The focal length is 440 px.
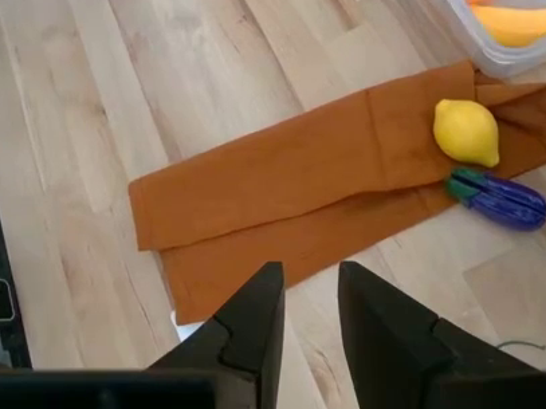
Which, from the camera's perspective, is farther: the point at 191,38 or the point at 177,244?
the point at 191,38

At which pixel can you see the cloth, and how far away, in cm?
(293, 188), 37.9 cm

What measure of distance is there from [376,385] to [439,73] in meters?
0.33

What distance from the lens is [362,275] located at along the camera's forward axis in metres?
0.10

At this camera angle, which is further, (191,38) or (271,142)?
(191,38)

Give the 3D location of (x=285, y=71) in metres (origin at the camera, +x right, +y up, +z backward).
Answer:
(0.012, 0.129, -0.421)

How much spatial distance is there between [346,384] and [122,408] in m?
0.33

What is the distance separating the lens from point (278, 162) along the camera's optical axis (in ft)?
1.27

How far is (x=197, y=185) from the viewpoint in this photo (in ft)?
1.30

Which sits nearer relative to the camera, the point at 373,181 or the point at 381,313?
the point at 381,313

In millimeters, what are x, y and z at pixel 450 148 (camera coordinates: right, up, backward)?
(138, 44, -336)

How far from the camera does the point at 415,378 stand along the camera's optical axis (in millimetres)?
67

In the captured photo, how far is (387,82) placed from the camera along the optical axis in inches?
15.03

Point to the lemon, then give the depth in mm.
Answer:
(466, 132), 327 mm

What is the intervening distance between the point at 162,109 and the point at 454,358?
423 millimetres

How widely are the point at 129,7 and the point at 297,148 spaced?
0.907 feet

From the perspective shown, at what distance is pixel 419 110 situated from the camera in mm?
360

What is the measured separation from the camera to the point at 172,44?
1.522 feet

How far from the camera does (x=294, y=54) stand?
0.42m
